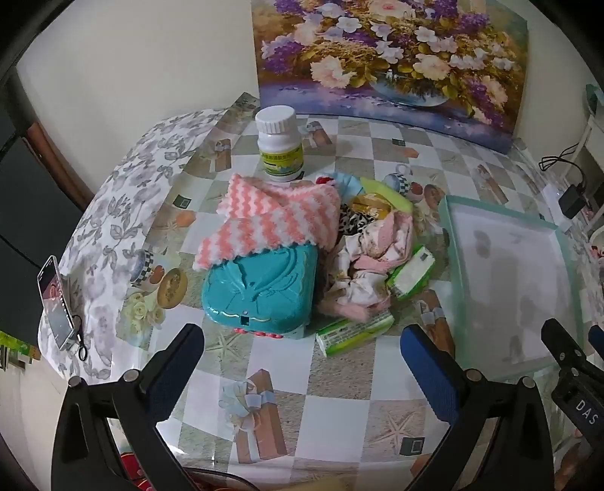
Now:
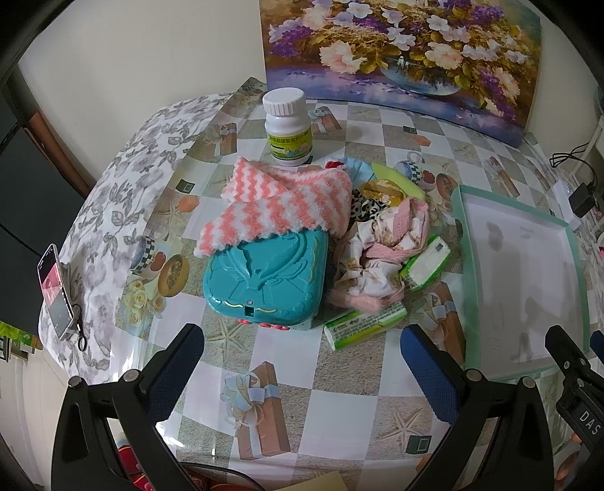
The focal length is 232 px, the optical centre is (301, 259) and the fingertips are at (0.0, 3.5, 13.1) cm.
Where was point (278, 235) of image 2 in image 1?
[270, 250]
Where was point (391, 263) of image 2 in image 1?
[377, 274]
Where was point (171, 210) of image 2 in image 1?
[169, 225]
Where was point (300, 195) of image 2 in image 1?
[290, 212]
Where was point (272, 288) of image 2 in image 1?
[266, 299]
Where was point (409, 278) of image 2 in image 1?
[395, 287]
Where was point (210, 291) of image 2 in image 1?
[208, 302]
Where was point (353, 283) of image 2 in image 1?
[342, 293]
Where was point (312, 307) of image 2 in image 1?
[303, 316]
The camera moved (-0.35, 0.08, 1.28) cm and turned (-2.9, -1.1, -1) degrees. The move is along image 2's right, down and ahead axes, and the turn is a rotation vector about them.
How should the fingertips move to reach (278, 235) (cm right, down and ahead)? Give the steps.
Same point in image 1: (270, 250)
Lens distortion: small
Corrected for the turn = (270, 250) rotated by (2.9, 1.1, 1) degrees = (275, 238)
Parallax in x = 275 − 278 = -3 px, too small to triangulate
Depth by eye ≈ 15.4 cm
Right of the camera = (x − centre x) × depth ÷ focal length = (278 − 301) × 15.4 ÷ 232 = -1.5 cm
Down from the camera = (y − centre y) × depth ÷ focal length = (235 − 259) × 15.4 ÷ 232 = -1.6 cm
Offset = (right, down, depth) − fingertips = (-1.5, -1.6, 15.4) − (0.0, 3.5, 13.1) = (-1.5, -5.1, 2.3) cm
Between the fingers? no
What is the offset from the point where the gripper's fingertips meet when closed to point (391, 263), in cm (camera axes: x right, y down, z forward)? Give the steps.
Same point in image 1: (377, 274)
Lens distortion: small
Corrected for the turn = (377, 274) rotated by (2.9, 1.1, 1) degrees = (382, 264)
Parallax in x = 382 − 391 = -9 px, too small to triangulate
Depth by eye ≈ 16.3 cm
Right of the camera ≈ 6.7 cm
Down from the camera ≈ 0.3 cm
Offset = (right, down, depth) − fingertips = (6.7, 0.3, 16.3) − (0.0, 3.5, 13.1) = (6.7, -3.2, 3.2) cm
Between the fingers? no
